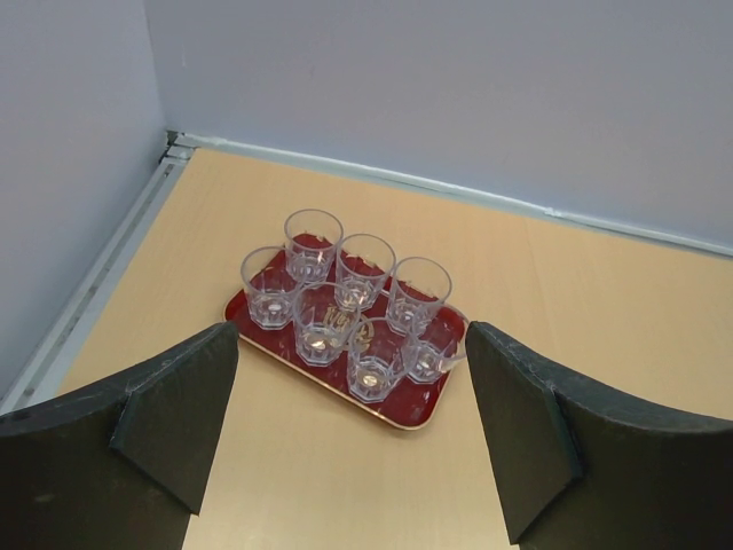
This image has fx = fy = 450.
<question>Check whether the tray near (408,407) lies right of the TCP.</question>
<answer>Yes</answer>
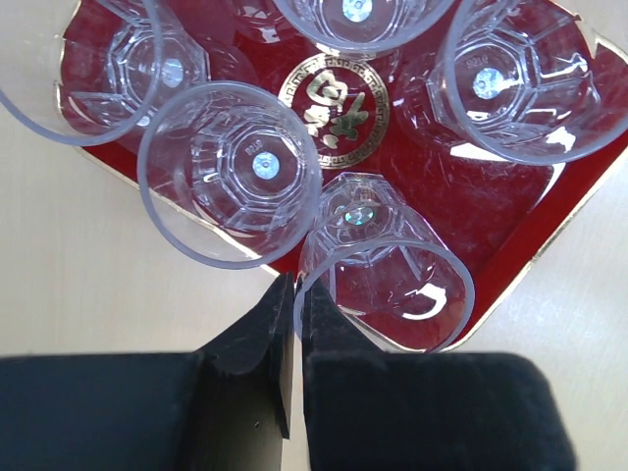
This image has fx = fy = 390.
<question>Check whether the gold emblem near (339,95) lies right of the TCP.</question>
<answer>Yes</answer>
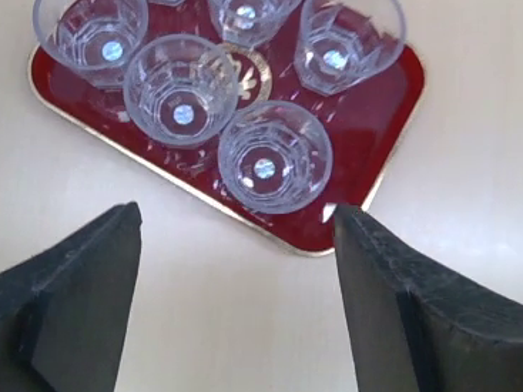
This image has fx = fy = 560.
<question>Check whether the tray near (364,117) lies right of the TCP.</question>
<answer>Yes</answer>
